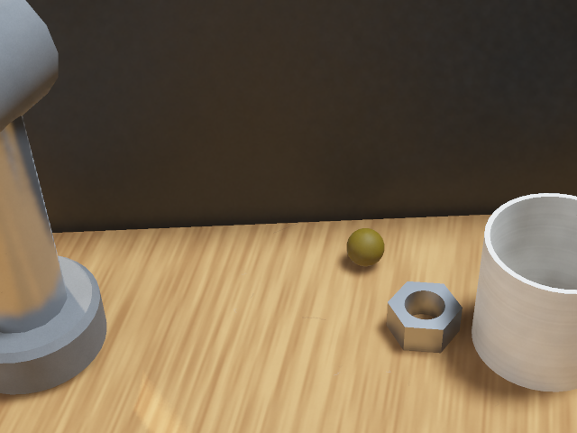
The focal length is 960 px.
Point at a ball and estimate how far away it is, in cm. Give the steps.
Location: (365, 247)
Endpoints: (346, 247), (384, 247)
Apparent span = 384 − 346 = 38 px
Physical span ≈ 2.4 cm
Distance = focal length × physical span ÷ apparent span = 960 × 2.4 ÷ 38 = 60.6 cm
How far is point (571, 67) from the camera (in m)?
0.59
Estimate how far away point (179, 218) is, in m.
0.66
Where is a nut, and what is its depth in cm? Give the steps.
Location: (425, 304)
Endpoints: (386, 314), (460, 319)
Apparent span = √((460 − 386)² + (319 − 314)²) = 74 px
Physical span ≈ 4.4 cm
Distance = focal length × physical span ÷ apparent span = 960 × 4.4 ÷ 74 = 57.1 cm
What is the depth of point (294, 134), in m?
0.62
